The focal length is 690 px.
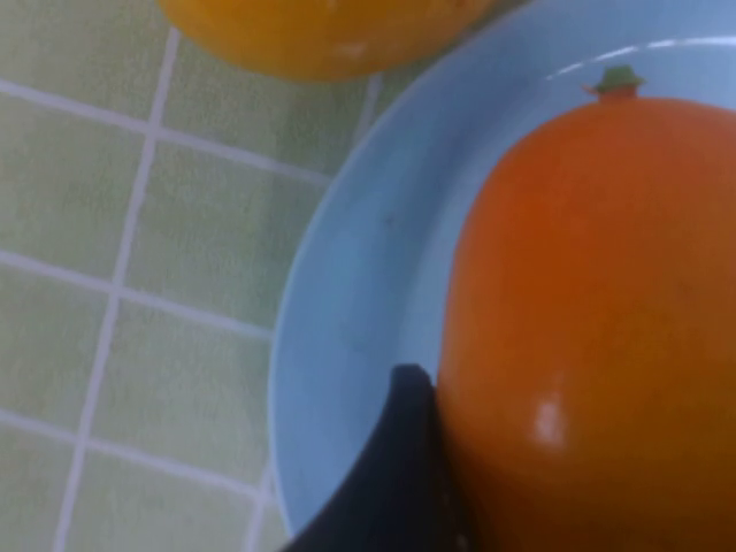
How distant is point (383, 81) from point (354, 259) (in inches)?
1.63

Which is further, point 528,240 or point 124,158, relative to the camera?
point 124,158

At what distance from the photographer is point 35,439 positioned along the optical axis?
7.02 inches

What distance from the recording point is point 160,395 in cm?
17.5

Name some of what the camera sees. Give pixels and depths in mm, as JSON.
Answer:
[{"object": "orange mango", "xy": [588, 334], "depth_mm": 81}, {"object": "blue plate", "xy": [345, 299], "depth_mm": 159}]

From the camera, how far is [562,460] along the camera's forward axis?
8.1 centimetres

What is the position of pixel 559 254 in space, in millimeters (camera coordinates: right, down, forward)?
(25, -4, 86)

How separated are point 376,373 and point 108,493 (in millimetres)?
78

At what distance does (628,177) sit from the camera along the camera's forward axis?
0.086 metres

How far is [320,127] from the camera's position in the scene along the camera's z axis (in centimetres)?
16.2

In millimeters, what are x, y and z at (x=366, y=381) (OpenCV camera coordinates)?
(2, 23, 163)

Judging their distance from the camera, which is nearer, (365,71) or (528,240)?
(528,240)

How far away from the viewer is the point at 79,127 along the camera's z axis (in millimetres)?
166

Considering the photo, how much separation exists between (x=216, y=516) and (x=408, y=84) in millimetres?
117

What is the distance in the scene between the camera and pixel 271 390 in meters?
0.162

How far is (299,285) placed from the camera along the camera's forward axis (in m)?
0.156

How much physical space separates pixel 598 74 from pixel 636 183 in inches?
2.93

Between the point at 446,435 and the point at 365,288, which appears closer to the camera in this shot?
the point at 446,435
